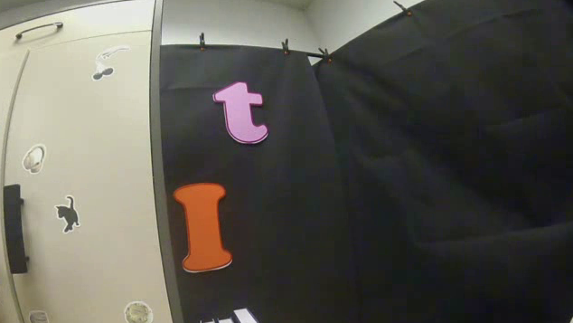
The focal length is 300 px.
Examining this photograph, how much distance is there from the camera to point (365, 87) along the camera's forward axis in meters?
1.179

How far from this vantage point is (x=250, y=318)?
0.552 m

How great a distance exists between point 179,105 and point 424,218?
0.970 metres

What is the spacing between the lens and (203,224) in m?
0.892

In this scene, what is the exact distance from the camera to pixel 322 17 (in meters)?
2.123

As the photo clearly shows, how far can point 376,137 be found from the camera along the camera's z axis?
1.109 metres

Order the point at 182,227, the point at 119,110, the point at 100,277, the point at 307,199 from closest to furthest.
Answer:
the point at 100,277
the point at 119,110
the point at 182,227
the point at 307,199

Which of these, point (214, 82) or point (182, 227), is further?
point (214, 82)

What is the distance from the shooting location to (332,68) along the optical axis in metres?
1.336

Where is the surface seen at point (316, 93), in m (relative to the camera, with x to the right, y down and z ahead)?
(0.143, -0.350, 1.274)

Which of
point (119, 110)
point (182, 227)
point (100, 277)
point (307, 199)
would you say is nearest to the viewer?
point (100, 277)

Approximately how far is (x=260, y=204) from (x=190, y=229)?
26.7 cm

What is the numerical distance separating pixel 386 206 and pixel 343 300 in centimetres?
45.3

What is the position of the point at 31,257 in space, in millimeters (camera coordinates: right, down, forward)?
(-364, 134, 272)

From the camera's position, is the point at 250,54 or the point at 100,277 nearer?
the point at 100,277

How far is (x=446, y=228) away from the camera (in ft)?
2.803

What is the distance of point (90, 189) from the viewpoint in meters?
0.347

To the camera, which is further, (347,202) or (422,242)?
(347,202)

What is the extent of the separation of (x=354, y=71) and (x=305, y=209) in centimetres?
73.3

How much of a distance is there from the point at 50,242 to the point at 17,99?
307 millimetres

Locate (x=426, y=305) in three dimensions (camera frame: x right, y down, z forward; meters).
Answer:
(0.529, 0.529, 0.828)

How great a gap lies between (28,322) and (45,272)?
0.105 metres

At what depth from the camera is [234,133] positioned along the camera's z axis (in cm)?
104.0
